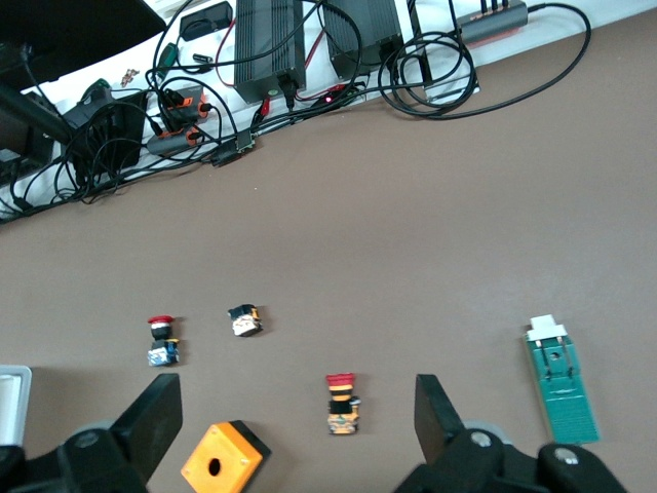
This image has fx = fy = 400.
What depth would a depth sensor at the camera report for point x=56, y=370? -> Estimated at 72 cm.
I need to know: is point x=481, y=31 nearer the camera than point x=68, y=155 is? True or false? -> True.
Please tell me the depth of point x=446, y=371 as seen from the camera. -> Somewhere near 50 cm.
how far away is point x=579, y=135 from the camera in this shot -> Looks like 53 cm.
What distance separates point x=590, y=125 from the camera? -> I'd estimate 53 cm.
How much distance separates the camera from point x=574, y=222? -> Roughly 50 cm.
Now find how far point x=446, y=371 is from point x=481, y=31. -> About 50 cm apart.
